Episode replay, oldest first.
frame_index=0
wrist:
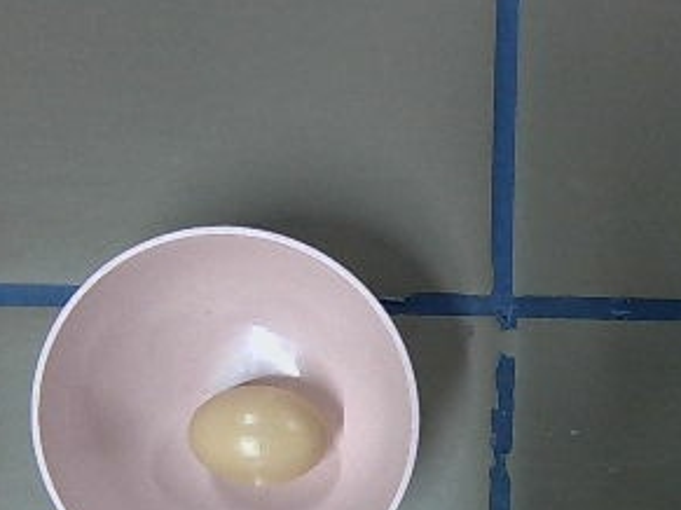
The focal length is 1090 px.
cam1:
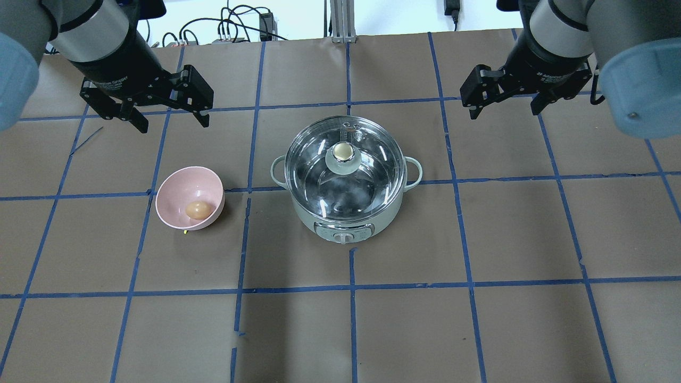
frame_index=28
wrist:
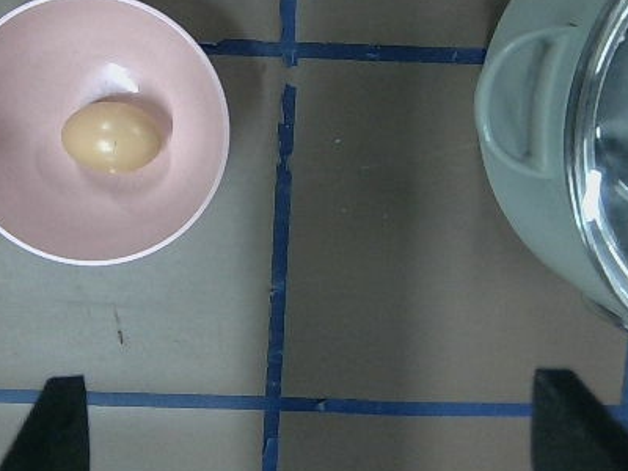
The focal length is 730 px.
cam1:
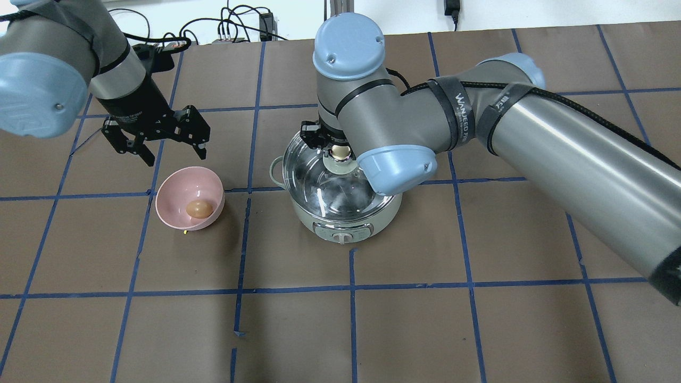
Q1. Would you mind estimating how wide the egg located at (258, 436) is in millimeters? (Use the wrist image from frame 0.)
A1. About 58 mm

